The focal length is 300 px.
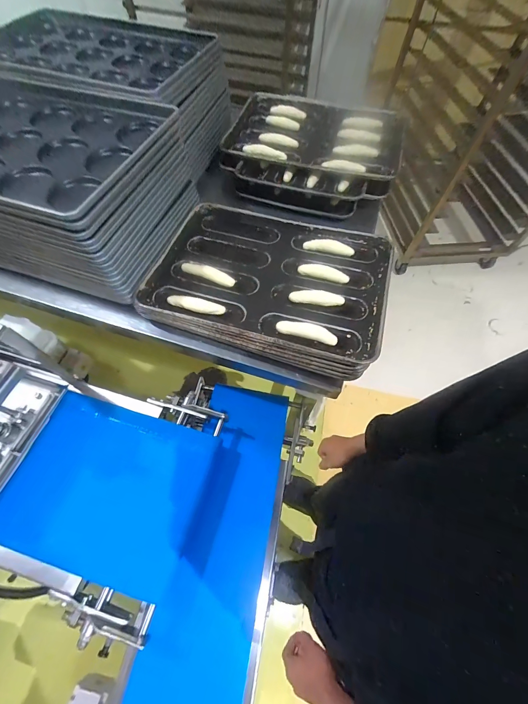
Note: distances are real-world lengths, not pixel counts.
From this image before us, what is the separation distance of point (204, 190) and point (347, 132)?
52.9 cm

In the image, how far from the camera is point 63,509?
0.581 m

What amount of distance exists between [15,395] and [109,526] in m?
0.353

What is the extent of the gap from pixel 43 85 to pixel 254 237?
0.693m

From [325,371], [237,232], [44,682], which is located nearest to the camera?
[325,371]

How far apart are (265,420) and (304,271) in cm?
38.2

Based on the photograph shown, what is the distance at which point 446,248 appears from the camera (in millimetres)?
1925

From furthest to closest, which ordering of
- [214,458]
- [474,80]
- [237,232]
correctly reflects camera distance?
[474,80]
[237,232]
[214,458]

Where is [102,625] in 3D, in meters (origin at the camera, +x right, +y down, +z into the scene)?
(-0.282, 0.477, 0.523)

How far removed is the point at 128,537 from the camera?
0.596 m

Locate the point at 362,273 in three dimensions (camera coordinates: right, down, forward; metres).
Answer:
(0.236, -0.189, 0.719)

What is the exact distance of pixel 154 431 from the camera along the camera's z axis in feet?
2.193

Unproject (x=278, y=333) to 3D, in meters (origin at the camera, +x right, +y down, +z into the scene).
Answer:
(0.030, -0.039, 0.626)

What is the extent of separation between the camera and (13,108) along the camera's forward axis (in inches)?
30.25

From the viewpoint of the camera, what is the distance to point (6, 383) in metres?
0.592

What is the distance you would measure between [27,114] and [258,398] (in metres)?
0.924

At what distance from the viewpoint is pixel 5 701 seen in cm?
101.3

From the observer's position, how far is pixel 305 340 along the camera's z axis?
0.612m

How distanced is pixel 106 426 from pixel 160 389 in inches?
39.47

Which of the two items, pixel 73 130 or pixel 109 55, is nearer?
pixel 73 130

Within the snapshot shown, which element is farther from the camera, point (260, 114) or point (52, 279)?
point (260, 114)

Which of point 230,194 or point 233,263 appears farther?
point 230,194

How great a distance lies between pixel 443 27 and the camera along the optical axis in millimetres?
1819
